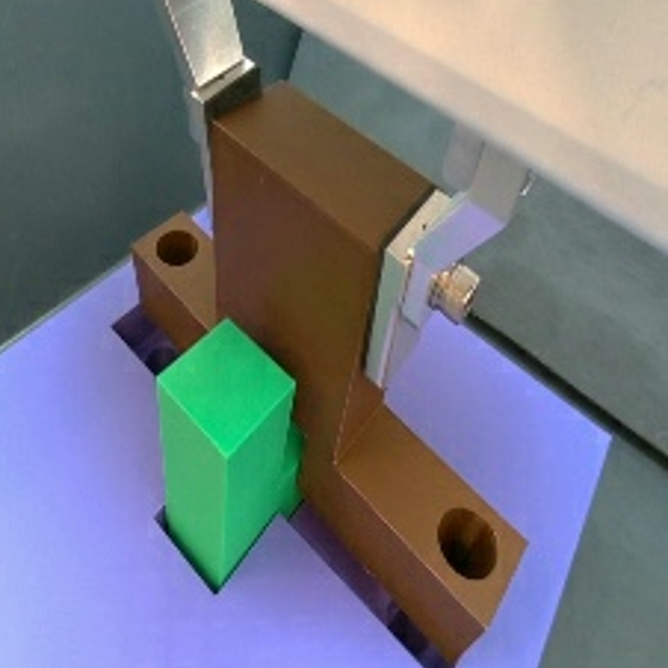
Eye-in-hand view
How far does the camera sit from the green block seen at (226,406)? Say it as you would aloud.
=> five inches
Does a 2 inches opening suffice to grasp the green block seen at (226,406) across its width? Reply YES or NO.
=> YES
